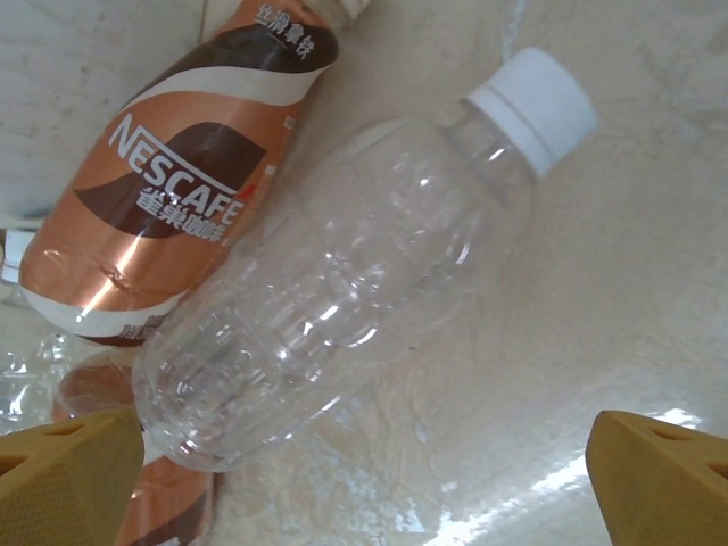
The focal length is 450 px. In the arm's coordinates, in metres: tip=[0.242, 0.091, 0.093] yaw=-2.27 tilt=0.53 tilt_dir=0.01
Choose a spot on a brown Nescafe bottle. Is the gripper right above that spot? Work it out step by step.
Brown Nescafe bottle: at (178, 173)
Going straight down, the gripper lands at: (441, 346)
Offset right in the image ≈ -0.074 m
Offset up in the image ≈ 0.060 m
Image right, in the arm's axes = (cos(yaw), sin(yaw)) = (cos(-2.27), sin(-2.27)) = (-0.644, -0.765)
Image up, in the arm's axes = (-sin(yaw), cos(yaw)) = (0.765, -0.644)
Move = offset right × image right + offset up × image up = -0.074 × (-0.644, -0.765) + 0.060 × (0.765, -0.644) = (0.094, 0.018) m
New position = tip + move = (0.242, 0.091) + (0.094, 0.018) = (0.336, 0.109) m
Length of the move = √(0.094² + 0.018²) = 0.096 m
Lined up (within 0.02 m)? 0.096 ≥ 0.02, so no
